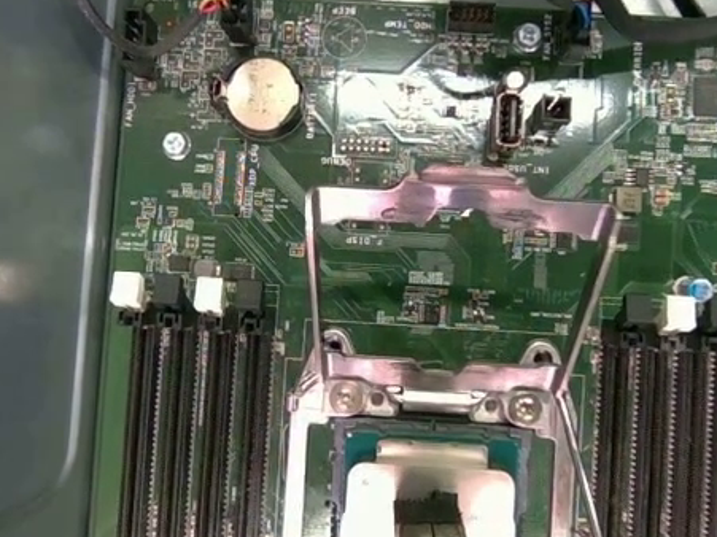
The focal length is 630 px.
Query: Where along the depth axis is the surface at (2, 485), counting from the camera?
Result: Looks like 13.8 centimeters.
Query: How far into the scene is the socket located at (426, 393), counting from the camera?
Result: Approximately 16.2 centimeters.
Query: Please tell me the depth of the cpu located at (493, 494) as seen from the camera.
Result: Estimated at 15.8 centimeters.
